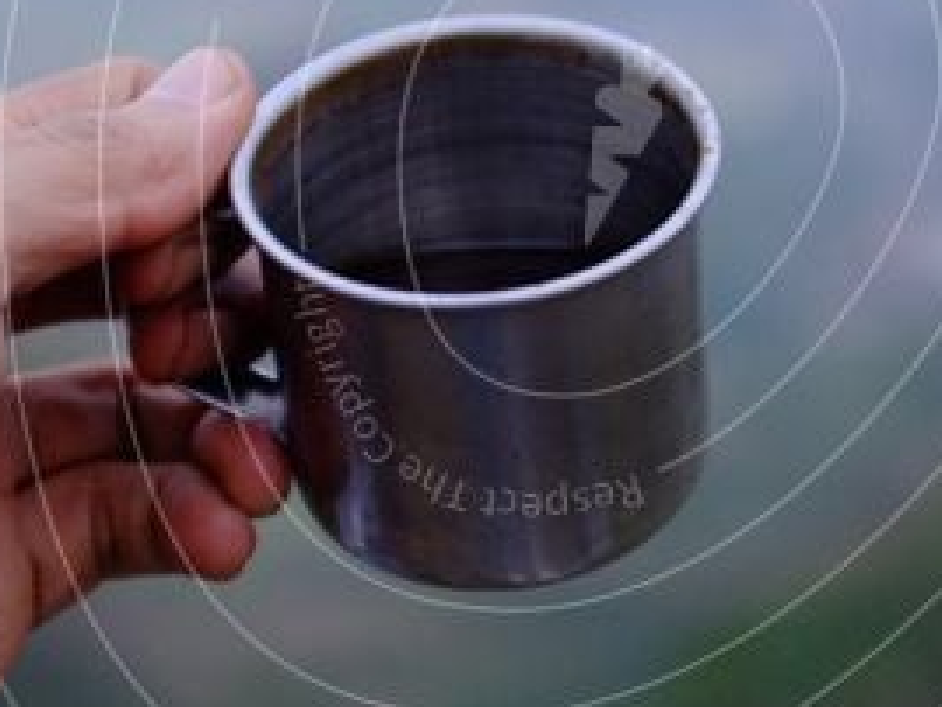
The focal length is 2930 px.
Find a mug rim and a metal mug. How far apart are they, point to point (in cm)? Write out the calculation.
Mug rim: pixel (449, 33), depth ~ 43.2 cm
Metal mug: pixel (485, 292), depth ~ 43.0 cm
Offset in the image plane ~ 3.9 cm
Depth offset = 43.2 - 43.0 = 0.2 cm
Straight-line distance = sqrt(offset in the image plane**2 + depth offset**2) = sqrt(3.9**2 + 0.2**2) = 3.9 cm
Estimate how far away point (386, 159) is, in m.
0.440
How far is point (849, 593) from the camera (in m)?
0.469
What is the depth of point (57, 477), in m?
0.477
